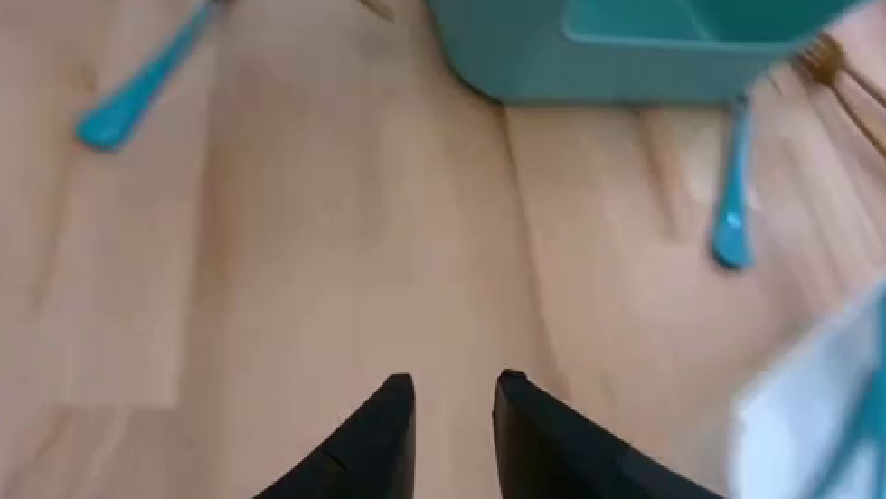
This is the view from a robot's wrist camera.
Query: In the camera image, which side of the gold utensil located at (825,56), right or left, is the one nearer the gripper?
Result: Left
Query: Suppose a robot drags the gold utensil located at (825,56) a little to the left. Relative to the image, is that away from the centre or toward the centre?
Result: Toward the centre
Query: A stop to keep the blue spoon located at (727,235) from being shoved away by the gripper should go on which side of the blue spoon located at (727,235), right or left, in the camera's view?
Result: Right
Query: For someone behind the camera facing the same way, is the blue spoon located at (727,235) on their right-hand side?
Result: Yes
